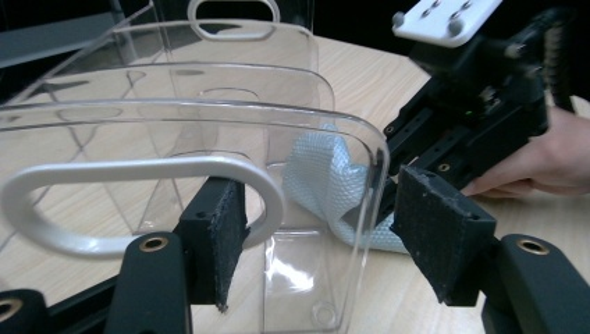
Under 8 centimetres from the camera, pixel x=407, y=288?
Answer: No.
